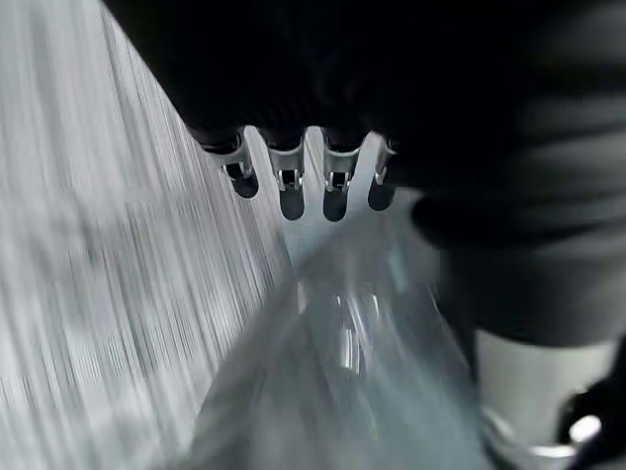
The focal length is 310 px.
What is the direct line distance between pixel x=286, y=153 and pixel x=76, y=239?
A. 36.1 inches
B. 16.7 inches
B
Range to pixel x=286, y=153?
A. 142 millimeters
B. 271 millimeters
A
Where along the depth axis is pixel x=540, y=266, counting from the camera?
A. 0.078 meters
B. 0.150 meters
A
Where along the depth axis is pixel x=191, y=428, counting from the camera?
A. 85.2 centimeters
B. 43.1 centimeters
B
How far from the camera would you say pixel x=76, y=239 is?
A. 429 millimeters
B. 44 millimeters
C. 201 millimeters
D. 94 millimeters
A
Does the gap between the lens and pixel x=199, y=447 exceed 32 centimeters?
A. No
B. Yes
B
